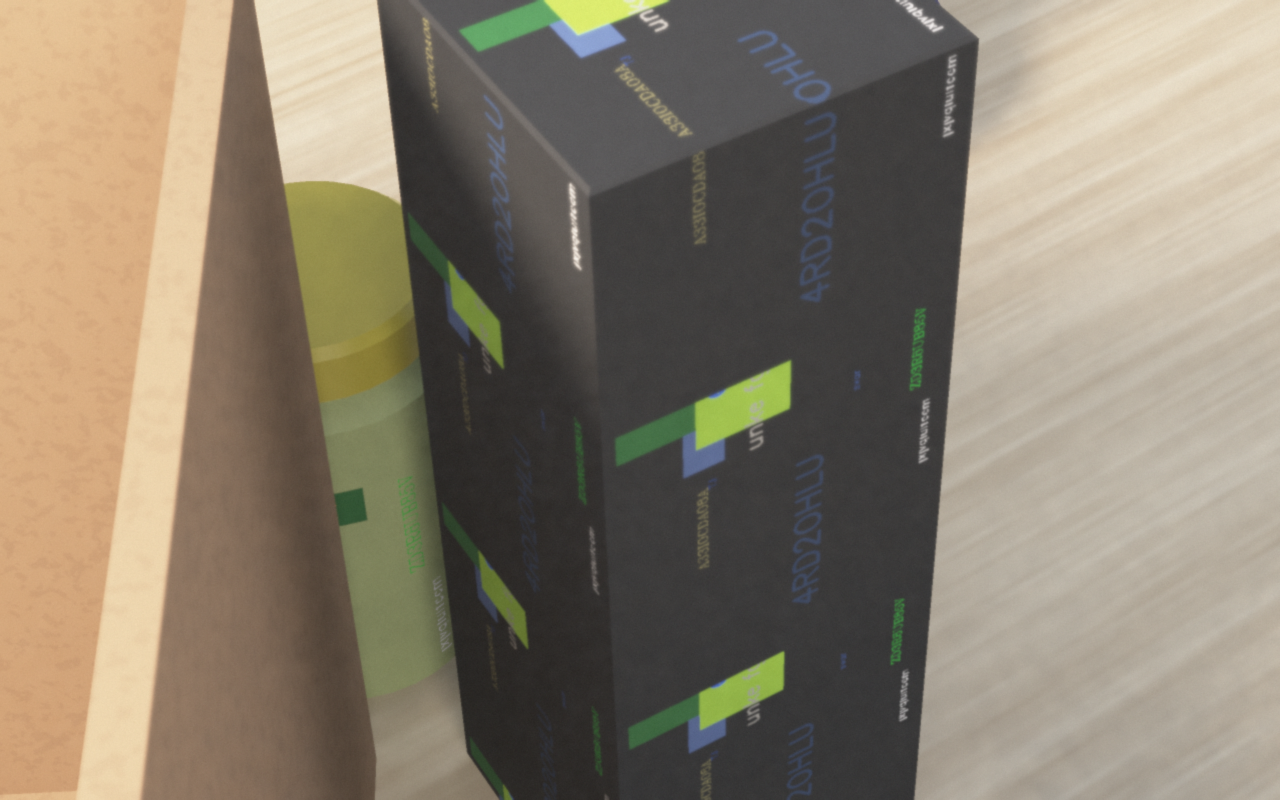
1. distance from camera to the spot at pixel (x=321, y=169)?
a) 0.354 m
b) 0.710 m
b
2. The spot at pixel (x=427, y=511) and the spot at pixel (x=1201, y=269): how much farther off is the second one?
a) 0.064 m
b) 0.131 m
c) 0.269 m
b
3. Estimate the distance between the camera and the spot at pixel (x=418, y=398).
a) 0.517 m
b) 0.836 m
a
